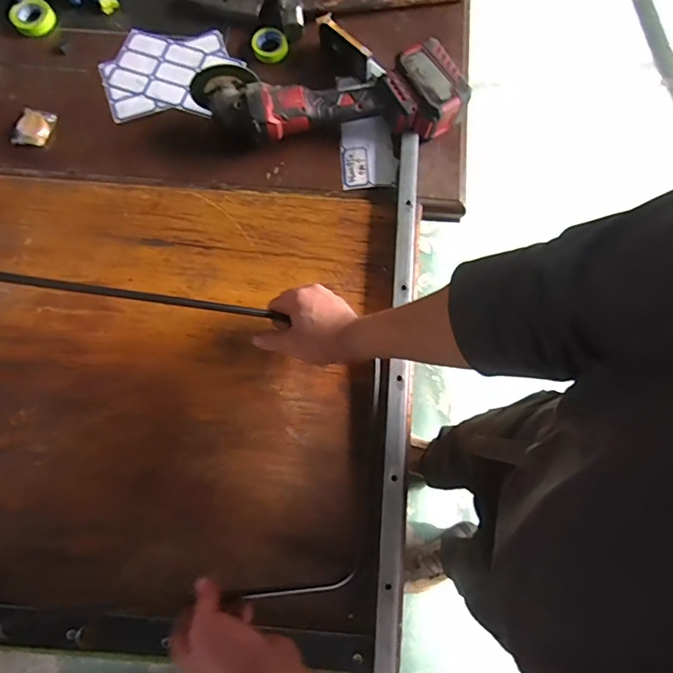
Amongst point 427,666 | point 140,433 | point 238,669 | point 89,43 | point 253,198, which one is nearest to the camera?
point 238,669

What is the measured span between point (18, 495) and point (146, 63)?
0.71 meters

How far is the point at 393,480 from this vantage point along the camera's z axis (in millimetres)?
604

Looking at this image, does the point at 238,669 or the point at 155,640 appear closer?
the point at 238,669

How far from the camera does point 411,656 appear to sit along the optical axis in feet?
4.14

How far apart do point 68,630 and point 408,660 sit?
1.01 m

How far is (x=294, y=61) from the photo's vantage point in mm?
783

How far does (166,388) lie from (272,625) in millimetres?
338

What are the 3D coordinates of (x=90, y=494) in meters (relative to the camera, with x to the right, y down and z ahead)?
(-0.333, 0.214, 0.626)

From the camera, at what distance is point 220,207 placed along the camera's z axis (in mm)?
713

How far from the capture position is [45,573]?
0.60m

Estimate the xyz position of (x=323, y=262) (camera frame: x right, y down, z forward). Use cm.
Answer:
(-1.9, -11.0, 69.1)

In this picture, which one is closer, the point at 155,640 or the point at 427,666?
the point at 155,640

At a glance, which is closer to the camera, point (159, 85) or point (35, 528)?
point (35, 528)

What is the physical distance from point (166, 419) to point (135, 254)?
258 mm

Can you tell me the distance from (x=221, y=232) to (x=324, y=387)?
0.936ft

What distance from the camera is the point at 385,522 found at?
595 mm

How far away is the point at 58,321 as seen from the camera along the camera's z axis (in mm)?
679

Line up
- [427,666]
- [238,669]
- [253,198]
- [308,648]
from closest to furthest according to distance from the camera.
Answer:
[238,669]
[308,648]
[253,198]
[427,666]

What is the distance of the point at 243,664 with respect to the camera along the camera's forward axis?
0.41 meters

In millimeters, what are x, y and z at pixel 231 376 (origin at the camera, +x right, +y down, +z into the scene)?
(-151, 58, 666)

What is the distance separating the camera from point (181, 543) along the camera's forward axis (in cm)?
60.8

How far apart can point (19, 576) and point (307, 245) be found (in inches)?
23.14
